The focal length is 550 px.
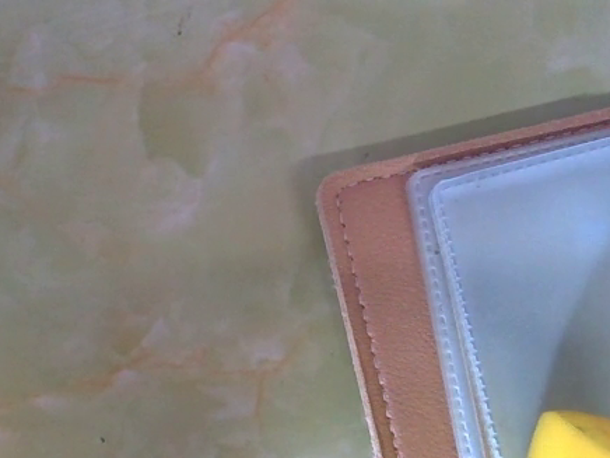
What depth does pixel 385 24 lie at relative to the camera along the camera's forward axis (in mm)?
109

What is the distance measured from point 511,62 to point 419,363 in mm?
60

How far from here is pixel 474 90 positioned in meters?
0.110

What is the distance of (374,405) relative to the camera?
10.4 centimetres

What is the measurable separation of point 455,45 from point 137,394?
0.091 metres

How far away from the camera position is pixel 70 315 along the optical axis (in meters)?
0.103

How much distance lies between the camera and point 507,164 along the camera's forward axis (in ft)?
0.321

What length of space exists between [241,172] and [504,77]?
54mm

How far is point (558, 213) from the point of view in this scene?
9.8cm

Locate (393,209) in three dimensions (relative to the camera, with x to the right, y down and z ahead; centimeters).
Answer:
(1.6, -0.4, 10.3)

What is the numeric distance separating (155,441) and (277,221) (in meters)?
0.048

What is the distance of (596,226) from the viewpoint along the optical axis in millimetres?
98

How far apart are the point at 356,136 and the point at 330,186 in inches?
0.43

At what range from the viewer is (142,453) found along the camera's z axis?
10.2cm

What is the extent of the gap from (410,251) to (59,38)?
80mm

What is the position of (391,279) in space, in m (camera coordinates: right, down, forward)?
(0.015, 0.009, 0.102)

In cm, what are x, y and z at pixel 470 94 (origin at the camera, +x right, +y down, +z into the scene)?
(3.2, -2.6, 11.0)

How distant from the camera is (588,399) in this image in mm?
99
